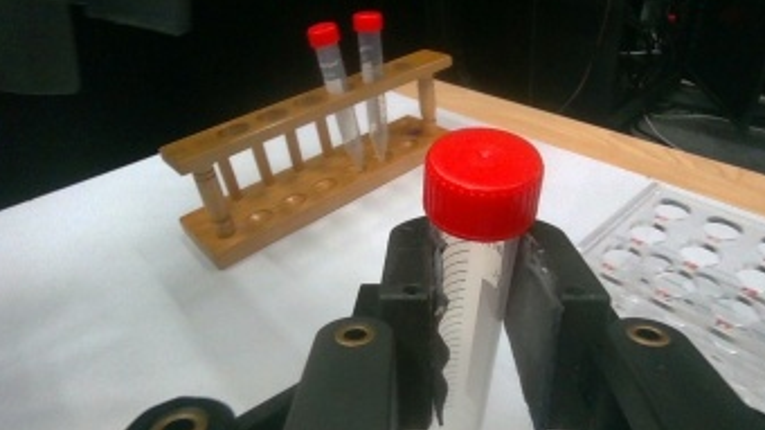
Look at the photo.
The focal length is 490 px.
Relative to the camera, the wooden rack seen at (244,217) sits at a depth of 14.6 in.
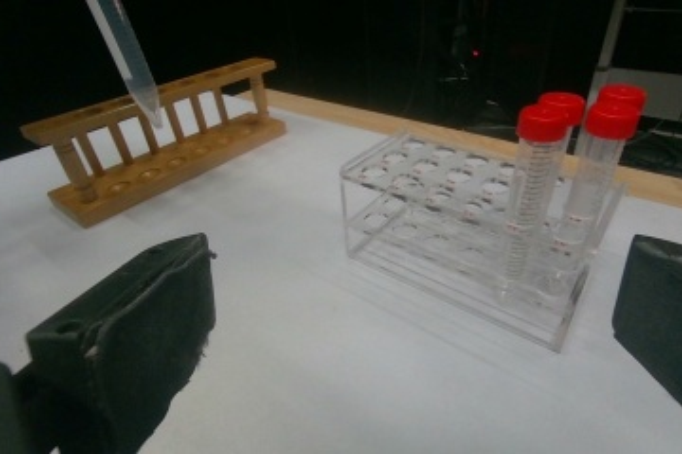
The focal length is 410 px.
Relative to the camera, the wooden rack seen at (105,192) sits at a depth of 14.7 in.
